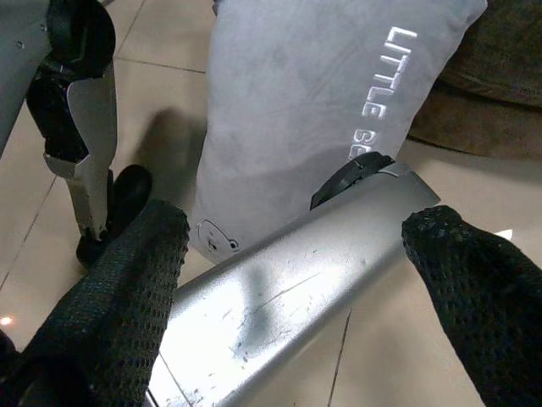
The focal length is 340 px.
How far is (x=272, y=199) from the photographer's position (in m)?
0.379

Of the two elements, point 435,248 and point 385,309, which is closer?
point 435,248

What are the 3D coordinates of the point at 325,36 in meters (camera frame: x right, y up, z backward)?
(0.047, 0.141, -0.294)

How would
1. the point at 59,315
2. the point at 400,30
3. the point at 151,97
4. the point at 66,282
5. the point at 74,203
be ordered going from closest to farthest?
the point at 59,315 → the point at 400,30 → the point at 74,203 → the point at 66,282 → the point at 151,97

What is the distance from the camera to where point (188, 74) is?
2.285 feet

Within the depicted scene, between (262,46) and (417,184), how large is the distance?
0.638 feet

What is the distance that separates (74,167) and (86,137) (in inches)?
1.64

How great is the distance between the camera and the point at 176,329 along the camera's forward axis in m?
0.158

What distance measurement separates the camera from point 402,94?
0.288 meters

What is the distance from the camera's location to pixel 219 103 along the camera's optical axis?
378 mm

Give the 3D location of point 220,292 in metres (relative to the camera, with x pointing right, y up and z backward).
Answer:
(-0.026, -0.047, -0.171)

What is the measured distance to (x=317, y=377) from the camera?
1.583ft

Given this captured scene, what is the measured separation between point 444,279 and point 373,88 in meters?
0.239

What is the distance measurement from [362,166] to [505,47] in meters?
0.191

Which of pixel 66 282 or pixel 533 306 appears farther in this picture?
pixel 66 282

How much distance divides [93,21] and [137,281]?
0.390 meters

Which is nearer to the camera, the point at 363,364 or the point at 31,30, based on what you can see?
the point at 31,30

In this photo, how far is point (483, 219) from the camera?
527 mm

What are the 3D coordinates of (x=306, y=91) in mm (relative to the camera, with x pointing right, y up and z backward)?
(33, 100, -315)

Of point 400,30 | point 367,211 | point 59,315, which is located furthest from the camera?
point 400,30

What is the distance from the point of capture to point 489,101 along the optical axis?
0.394 metres

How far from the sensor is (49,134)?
1.319 feet

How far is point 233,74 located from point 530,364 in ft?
1.129
